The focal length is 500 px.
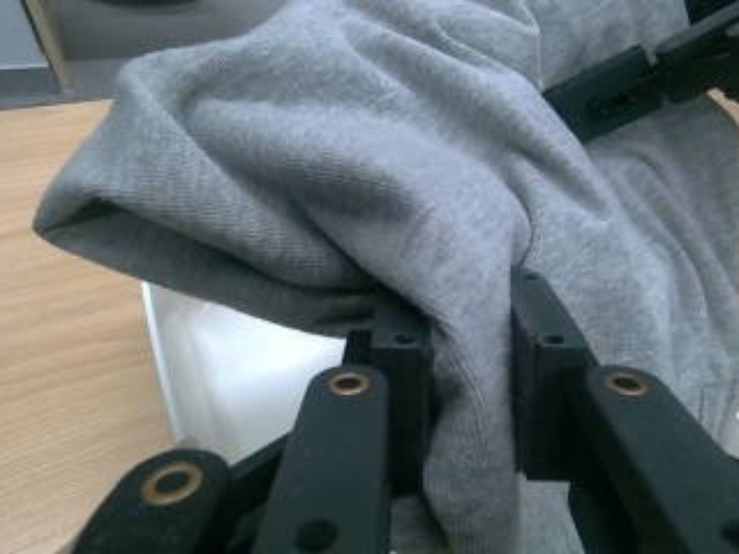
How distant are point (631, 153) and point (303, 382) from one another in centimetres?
20.5

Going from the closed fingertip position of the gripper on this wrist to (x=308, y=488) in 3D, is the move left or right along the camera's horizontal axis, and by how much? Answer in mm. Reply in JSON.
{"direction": "left", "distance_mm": 25}

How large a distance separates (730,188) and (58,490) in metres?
0.322

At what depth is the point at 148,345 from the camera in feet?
0.967

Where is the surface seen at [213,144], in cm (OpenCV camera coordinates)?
(-2.8, -2.4, 9.2)

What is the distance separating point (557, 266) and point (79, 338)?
275mm

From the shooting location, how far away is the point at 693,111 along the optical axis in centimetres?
18.2

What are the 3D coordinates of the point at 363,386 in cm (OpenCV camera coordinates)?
(-0.1, 1.6, 7.2)

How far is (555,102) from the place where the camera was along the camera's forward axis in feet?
0.570

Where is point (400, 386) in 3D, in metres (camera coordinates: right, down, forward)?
(0.005, 0.017, 0.079)

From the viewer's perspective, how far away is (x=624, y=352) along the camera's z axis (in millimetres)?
122

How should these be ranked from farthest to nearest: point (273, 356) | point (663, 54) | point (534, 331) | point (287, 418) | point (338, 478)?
1. point (273, 356)
2. point (287, 418)
3. point (663, 54)
4. point (534, 331)
5. point (338, 478)

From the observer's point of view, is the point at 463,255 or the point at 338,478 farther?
the point at 463,255

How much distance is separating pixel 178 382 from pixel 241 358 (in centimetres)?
3.5

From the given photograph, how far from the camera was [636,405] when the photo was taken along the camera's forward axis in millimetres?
64

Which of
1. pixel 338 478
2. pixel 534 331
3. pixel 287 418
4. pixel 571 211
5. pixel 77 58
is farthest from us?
pixel 77 58

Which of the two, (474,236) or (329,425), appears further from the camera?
(474,236)

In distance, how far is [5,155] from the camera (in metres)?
0.375

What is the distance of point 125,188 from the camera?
0.087 metres

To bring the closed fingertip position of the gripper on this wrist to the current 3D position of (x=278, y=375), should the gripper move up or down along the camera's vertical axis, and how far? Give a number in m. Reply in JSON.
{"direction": "down", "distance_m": 0.049}

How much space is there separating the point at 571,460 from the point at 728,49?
14.8cm

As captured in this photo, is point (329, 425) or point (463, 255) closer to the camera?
point (329, 425)

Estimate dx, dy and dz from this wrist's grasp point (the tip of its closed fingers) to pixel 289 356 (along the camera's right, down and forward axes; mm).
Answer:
(-65, 40, 188)

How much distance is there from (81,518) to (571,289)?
0.790 feet

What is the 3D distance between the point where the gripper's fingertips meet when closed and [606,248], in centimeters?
4.2

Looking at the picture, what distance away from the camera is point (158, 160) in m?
0.088

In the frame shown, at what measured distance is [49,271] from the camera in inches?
12.54
